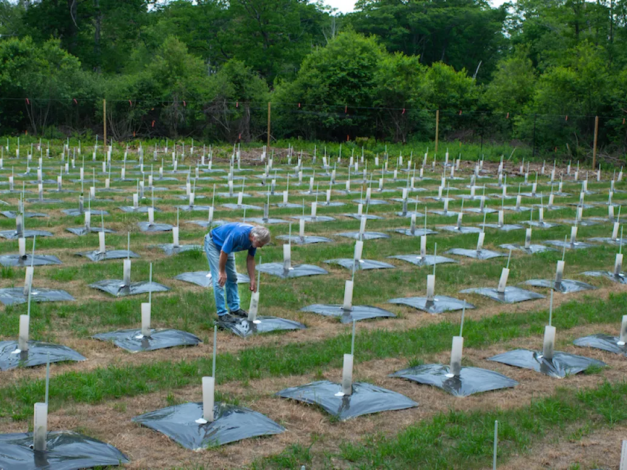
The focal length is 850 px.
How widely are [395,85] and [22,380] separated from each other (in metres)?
33.0

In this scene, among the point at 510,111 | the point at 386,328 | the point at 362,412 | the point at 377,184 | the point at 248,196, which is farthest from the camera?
the point at 510,111

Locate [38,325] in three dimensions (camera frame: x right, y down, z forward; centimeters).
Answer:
(-275, 91, 838)

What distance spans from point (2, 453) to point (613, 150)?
104ft

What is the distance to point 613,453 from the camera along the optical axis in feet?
19.1

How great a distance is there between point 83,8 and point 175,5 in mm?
7691

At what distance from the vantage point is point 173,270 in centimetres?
1148

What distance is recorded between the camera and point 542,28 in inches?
2187

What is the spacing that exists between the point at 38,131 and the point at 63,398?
31837 mm

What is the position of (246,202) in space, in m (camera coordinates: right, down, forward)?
(-1.51, -0.74, 19.15)

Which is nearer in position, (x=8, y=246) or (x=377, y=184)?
(x=8, y=246)

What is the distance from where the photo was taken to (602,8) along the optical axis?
47799mm

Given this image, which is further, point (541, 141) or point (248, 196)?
point (541, 141)

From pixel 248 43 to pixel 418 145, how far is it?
64.2 ft

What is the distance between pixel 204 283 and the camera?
1079cm

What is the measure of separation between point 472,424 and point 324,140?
31.9 meters

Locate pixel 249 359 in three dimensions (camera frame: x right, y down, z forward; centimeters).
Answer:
(-57, 111, 757)

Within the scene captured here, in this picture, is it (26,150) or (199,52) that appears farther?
(199,52)

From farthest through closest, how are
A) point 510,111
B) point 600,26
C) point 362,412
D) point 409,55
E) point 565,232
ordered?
point 409,55 > point 600,26 > point 510,111 > point 565,232 > point 362,412

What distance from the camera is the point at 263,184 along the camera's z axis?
22.7 metres

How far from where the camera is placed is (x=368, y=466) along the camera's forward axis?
5414 millimetres

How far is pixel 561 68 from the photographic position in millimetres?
38783

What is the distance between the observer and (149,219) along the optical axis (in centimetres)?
1524
